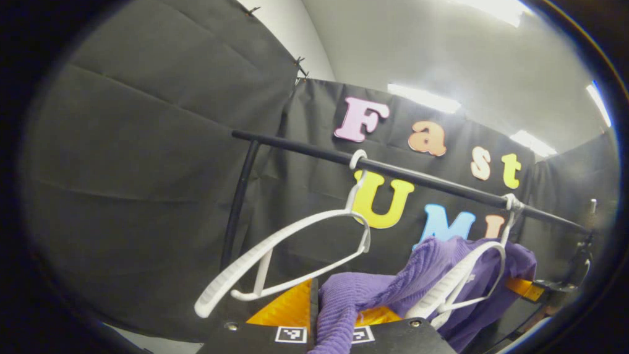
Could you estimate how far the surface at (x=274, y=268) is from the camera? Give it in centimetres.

Approximately 93 centimetres.

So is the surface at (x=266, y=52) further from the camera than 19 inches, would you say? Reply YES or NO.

YES.

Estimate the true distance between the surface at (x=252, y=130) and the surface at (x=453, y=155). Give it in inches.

Approximately 49 inches.

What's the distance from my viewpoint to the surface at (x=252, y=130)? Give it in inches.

Approximately 41 inches.

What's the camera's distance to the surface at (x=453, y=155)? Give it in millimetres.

Approximately 1029 millimetres.

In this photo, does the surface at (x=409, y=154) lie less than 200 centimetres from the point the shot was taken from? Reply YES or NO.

YES.

